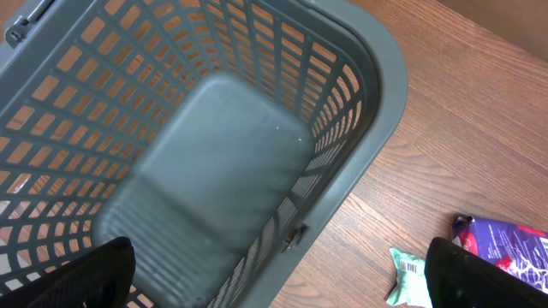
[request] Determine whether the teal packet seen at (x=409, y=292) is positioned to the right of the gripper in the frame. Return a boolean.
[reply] True
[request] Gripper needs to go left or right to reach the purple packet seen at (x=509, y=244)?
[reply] Right.
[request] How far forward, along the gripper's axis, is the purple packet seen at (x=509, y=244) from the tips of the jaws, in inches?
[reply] About 8.3 inches.
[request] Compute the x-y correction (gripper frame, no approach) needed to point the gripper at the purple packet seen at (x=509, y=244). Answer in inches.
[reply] 12.5 inches right; 7.9 inches down.
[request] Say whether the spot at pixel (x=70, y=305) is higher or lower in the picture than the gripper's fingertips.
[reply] Lower.
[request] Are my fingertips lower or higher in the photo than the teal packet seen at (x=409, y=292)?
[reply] Higher.
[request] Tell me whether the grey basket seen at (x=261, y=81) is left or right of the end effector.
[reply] Left.
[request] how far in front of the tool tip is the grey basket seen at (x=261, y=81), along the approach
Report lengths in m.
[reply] About 0.361 meters.
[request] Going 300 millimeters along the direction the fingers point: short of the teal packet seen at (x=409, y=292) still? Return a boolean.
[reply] False
